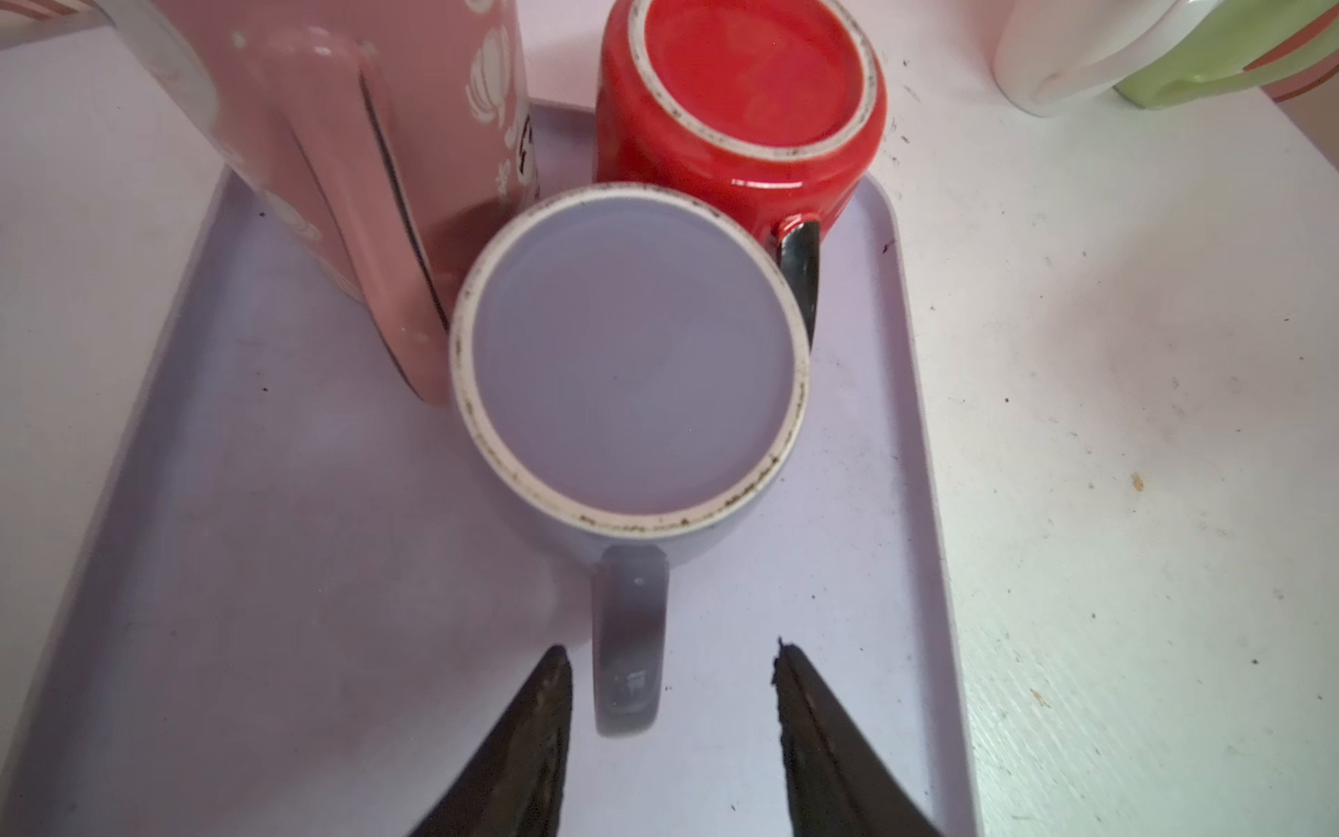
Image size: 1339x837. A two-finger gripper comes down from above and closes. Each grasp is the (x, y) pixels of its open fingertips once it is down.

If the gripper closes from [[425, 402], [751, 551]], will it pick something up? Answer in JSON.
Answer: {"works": true}

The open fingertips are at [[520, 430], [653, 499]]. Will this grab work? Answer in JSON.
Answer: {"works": false, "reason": "too_narrow"}

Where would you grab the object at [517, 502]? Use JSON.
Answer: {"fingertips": [[437, 375], [760, 535]]}

